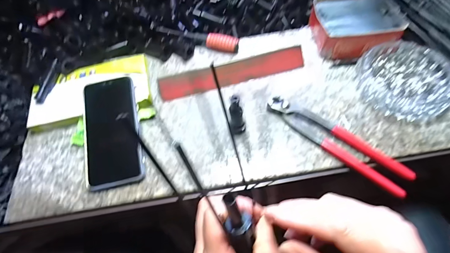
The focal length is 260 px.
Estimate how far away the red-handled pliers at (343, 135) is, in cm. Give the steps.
Opposite edges: (266, 107), (406, 194)
True span parallel to the image plane ~ 21.8 cm
Apparent span = sqrt((406 - 266)**2 + (194 - 107)**2) = 165 px
Depth = focal length * true span / apparent span = 260 * 21.8 / 165 = 34.4 cm
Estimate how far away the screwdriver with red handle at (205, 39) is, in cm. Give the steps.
Opposite edges: (155, 29), (238, 46)
True span parallel to the image plane ~ 14.5 cm
Apparent span = sqrt((238 - 155)**2 + (46 - 29)**2) = 85 px
Depth = focal length * true span / apparent span = 260 * 14.5 / 85 = 44.4 cm
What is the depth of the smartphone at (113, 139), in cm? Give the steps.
Opposite edges: (103, 81), (117, 187)
True span parallel to the image plane ~ 14.8 cm
Apparent span = sqrt((117 - 103)**2 + (187 - 81)**2) = 107 px
Depth = focal length * true span / apparent span = 260 * 14.8 / 107 = 36.0 cm
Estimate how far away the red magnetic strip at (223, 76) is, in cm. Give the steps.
Opposite edges: (158, 91), (302, 55)
True span parallel to the image plane ~ 24.0 cm
Apparent span = sqrt((302 - 158)**2 + (91 - 55)**2) = 148 px
Depth = focal length * true span / apparent span = 260 * 24.0 / 148 = 42.2 cm
